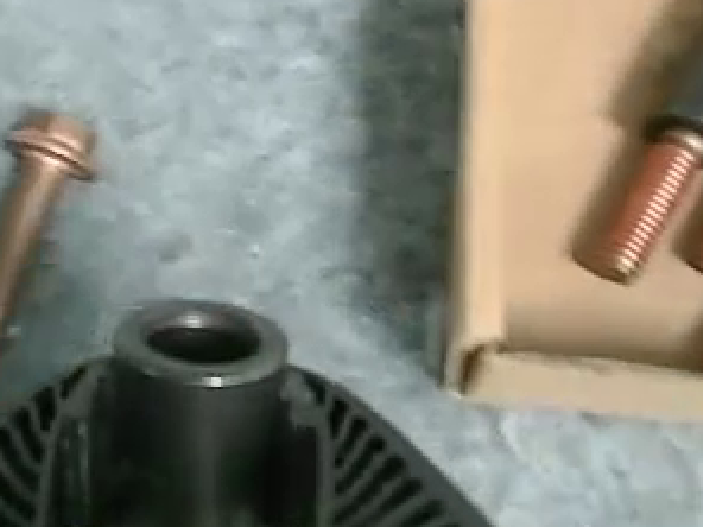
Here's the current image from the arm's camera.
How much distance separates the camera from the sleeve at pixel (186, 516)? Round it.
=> 11 centimeters.
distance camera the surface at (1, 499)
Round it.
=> 9 centimeters.
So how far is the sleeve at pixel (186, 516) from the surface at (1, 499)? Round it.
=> 2 centimeters.
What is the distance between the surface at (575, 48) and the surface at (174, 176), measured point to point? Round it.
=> 9 centimeters.
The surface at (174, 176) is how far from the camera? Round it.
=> 22 centimeters.
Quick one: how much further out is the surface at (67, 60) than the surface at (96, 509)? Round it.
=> 12 centimeters.
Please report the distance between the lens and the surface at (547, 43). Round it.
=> 23 centimeters.
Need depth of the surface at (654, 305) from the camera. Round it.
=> 21 centimeters.
